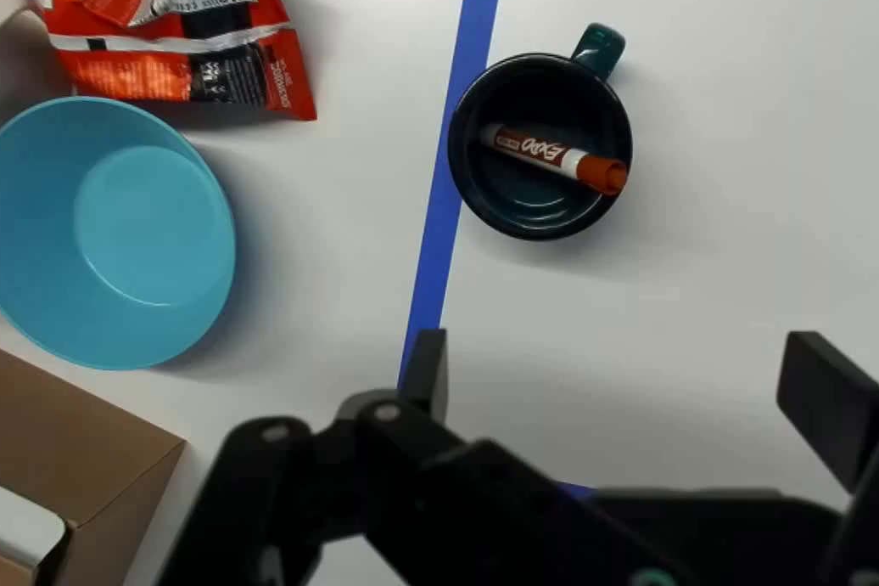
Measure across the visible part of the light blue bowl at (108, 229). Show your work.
True size ≈ 18.0 cm
Edges: (97, 369), (105, 98)
Apparent size = √((105 − 97)² + (369 − 98)²) = 271 px
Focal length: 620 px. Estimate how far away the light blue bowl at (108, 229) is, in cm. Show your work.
Distance from the camera = focal length × true size / apparent size = 620 × 18.0 / 271 = 41.2 cm
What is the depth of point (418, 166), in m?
0.440
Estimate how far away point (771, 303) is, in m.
0.450
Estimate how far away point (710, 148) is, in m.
0.428
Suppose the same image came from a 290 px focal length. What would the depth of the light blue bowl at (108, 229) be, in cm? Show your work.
Distance from the camera = focal length × true size / apparent size = 290 × 18.0 / 271 = 19.3 cm
